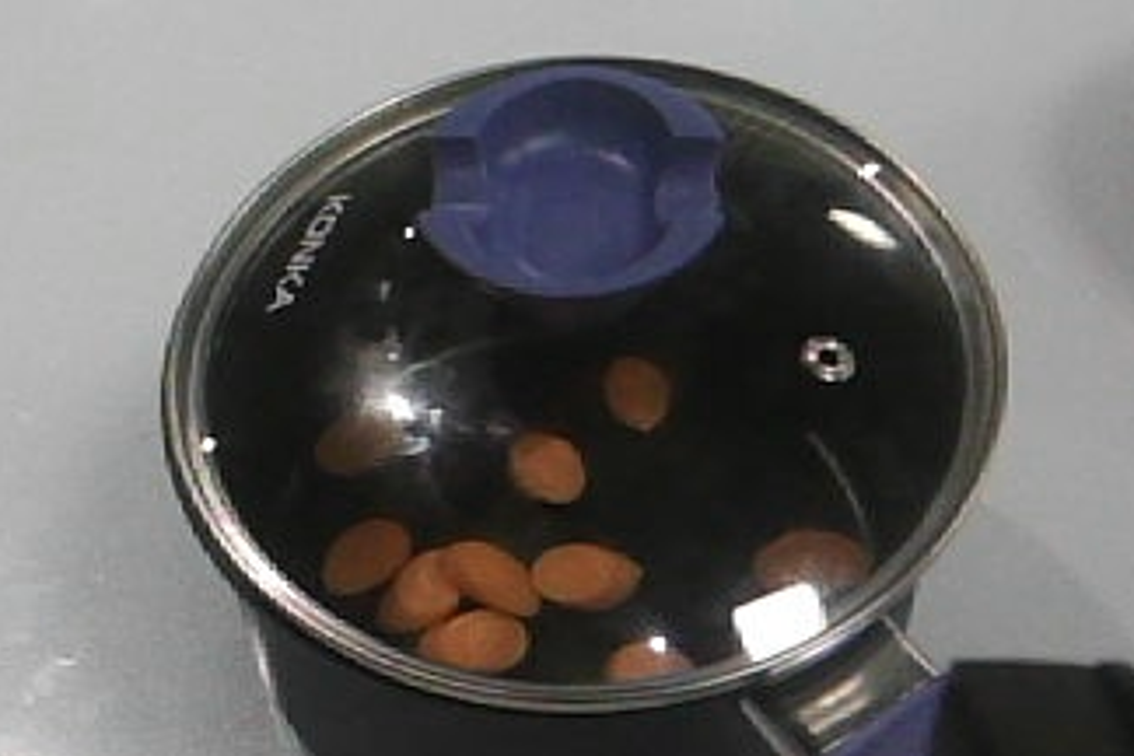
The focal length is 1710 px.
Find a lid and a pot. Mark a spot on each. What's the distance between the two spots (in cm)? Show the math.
Lid: at (589, 428), depth ≈ 39.4 cm
Pot: at (519, 740), depth ≈ 32.9 cm
Difference across the image ≈ 6.0 cm
Depth difference = 39.4 - 32.9 = 6.5 cm
Straight-line distance = √(difference across the image² + depth difference²) = √(6.0² + 6.5²) = 8.8 cm
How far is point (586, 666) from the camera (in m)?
0.41
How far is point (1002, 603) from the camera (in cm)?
41.6
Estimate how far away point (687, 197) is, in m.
0.32
